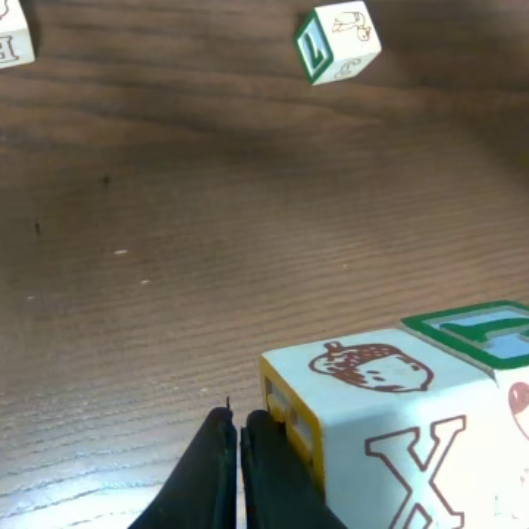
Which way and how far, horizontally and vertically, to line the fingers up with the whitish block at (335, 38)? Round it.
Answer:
Right by 5cm; up by 7cm
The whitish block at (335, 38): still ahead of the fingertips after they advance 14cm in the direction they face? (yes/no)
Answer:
Yes
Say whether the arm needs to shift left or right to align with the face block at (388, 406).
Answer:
Right
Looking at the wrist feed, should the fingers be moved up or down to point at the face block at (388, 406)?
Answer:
Up
